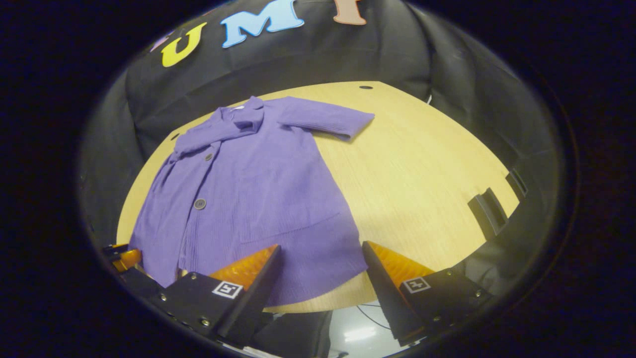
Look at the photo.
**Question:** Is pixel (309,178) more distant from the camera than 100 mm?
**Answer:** yes

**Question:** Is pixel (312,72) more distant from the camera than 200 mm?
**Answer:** yes

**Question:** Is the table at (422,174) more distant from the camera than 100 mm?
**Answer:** yes

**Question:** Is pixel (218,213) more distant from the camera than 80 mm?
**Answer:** yes

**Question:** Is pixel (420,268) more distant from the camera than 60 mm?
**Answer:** yes

